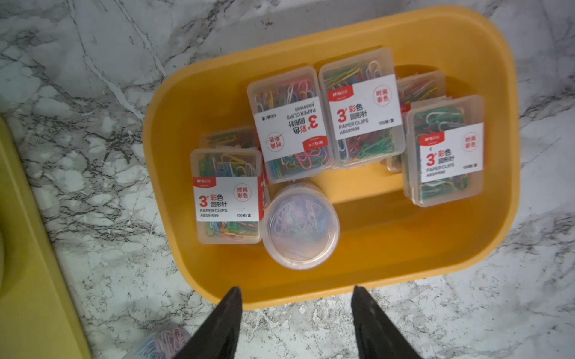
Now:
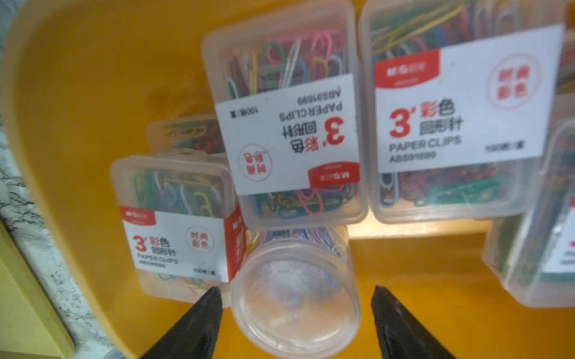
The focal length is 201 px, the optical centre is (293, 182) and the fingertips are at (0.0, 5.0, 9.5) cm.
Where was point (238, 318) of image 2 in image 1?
[267, 245]
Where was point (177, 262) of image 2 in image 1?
[226, 210]
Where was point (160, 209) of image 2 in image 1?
[219, 176]
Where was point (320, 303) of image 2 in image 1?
[315, 224]
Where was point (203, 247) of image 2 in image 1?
[244, 197]
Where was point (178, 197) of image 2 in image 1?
[228, 169]
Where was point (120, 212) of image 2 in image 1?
[193, 181]
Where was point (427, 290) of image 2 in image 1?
[383, 230]
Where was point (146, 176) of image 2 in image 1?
[207, 161]
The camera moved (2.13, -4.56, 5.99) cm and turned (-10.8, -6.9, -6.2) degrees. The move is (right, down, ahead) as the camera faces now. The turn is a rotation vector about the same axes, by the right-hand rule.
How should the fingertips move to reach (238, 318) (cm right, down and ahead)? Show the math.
Same point in image 1: (267, 245)
Lens distortion: small
With the camera's turn undone = (267, 245) rotated by (10.8, 6.9, 6.2) degrees = (288, 203)
Shift in y = 203 − 318 = -115 px
Pixels from centre = 203 − 182 = 21 px
Depth = (focal length × move down − pixels from centre × move ahead) ÷ shift = (201 × (-4.56) − 21 × 5.99) ÷ (-115) = (-916.56 − 125.79) ÷ (-115) = -1042.35 ÷ (-115) = 9.1 cm
Right of the camera ≈ -2.5 cm
Down from the camera ≈ 5.7 cm
From the fingertips = (right, down, depth) − fingertips = (-2.5, 5.7, 9.1) − (0.0, 5.0, 9.5) = (-2.5, 0.7, -0.4) cm
Between the fingers? maybe
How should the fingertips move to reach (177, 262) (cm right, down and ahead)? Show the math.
Same point in image 1: (226, 210)
Lens distortion: small
With the camera's turn undone = (226, 210) rotated by (10.8, 6.9, 6.2) degrees = (252, 166)
Shift in y = 166 − 262 = -96 px
Pixels from centre = 166 − 182 = -16 px
Depth = (focal length × move down − pixels from centre × move ahead) ÷ shift = (201 × (-4.56) − (-16) × 5.99) ÷ (-96) = (-916.56 − (-95.84)) ÷ (-96) = -820.72 ÷ (-96) = 8.5 cm
Right of the camera ≈ -5.0 cm
Down from the camera ≈ 3.2 cm
From the fingertips = (right, down, depth) − fingertips = (-5.0, 3.2, 8.5) − (0.0, 5.0, 9.5) = (-5.0, -1.8, -1.0) cm
Between the fingers? no
